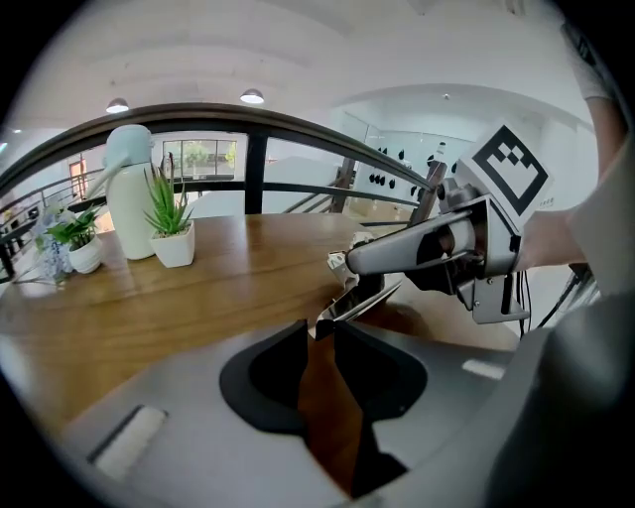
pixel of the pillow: Not found.
point (205, 244) depth (from camera): 8.0 inches.
pixel of the dark railing: (297, 130)
